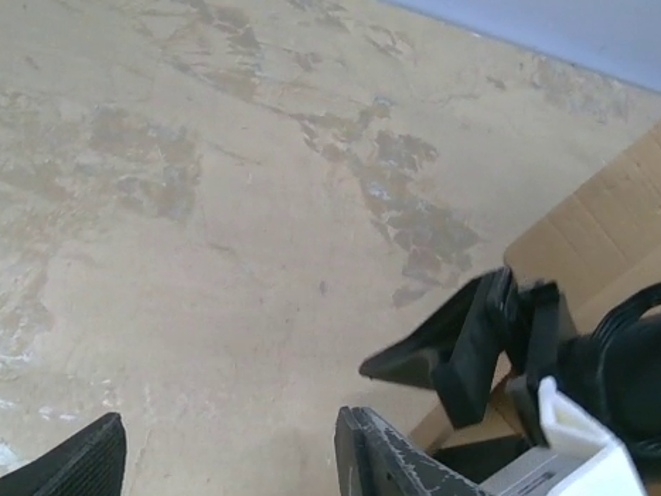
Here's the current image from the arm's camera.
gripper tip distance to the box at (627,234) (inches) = 11.0
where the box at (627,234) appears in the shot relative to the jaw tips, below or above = above
